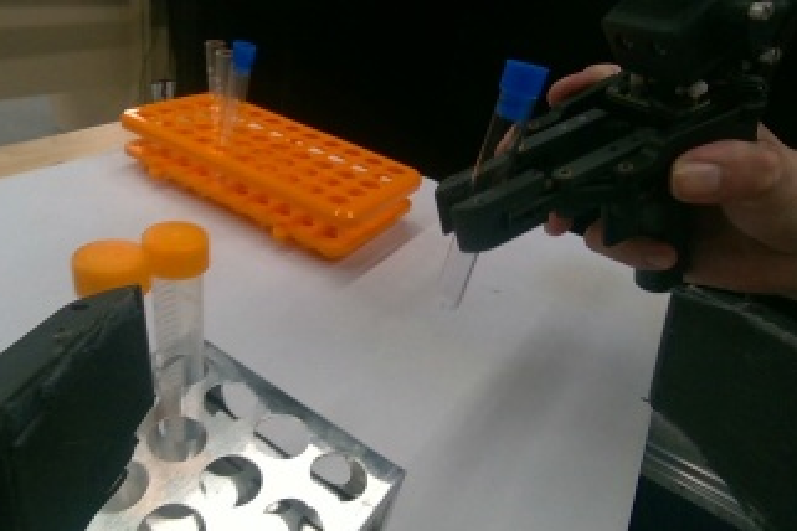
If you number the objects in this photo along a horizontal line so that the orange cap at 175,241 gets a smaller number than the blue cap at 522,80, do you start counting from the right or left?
left

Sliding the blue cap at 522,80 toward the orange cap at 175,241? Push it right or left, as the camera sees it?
left

